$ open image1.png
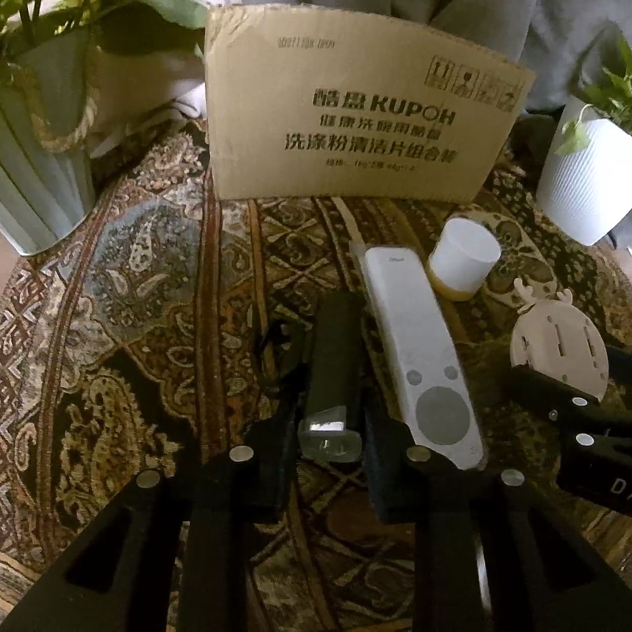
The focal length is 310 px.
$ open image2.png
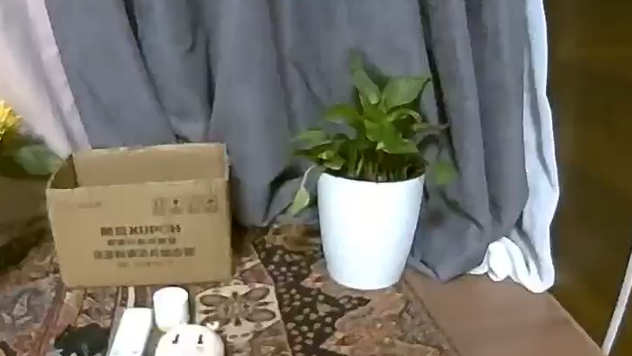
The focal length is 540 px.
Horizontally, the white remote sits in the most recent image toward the left.
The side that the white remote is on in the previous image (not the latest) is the right.
